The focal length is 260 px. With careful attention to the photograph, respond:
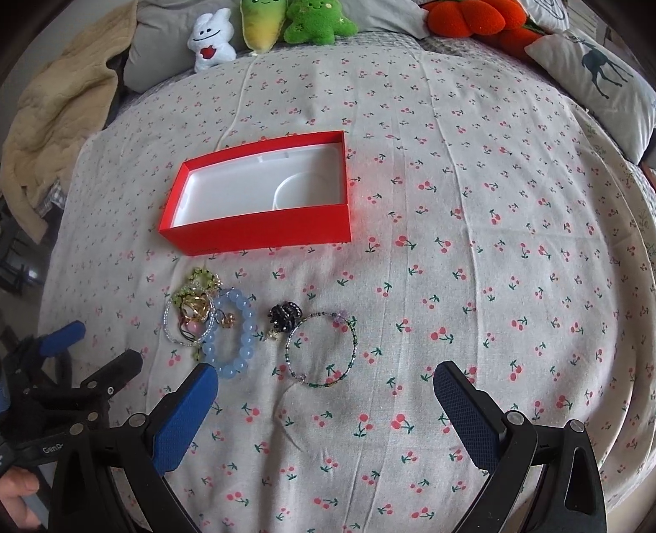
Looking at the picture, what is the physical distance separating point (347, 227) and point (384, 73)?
29.9 centimetres

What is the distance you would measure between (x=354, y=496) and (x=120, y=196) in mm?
508

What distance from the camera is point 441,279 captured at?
0.203 meters

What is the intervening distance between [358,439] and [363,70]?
0.466m

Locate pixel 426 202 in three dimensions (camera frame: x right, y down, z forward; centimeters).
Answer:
(9.8, -6.6, 24.2)

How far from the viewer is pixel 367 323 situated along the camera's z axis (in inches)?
7.78

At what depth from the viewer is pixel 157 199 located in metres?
0.292

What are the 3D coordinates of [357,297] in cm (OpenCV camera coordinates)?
(2.4, 2.5, 20.7)

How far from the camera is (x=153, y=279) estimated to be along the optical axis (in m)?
0.241

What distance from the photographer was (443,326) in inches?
7.41

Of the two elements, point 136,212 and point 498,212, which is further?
point 136,212

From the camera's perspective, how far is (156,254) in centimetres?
25.3

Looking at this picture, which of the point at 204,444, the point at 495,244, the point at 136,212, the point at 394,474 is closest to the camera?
the point at 394,474

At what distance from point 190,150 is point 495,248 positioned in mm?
408

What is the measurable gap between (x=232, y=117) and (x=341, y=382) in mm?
402

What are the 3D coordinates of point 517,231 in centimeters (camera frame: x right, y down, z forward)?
(19.6, -4.2, 21.5)

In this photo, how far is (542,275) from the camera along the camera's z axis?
0.191m

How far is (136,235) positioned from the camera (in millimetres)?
268

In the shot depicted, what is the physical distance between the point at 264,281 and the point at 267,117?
0.254 metres

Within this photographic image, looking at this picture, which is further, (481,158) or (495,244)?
(481,158)

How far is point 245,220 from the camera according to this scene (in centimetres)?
20.0

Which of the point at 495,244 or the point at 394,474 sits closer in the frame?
the point at 394,474

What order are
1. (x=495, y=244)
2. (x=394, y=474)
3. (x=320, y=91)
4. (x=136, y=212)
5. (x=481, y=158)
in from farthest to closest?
(x=320, y=91) → (x=136, y=212) → (x=481, y=158) → (x=495, y=244) → (x=394, y=474)
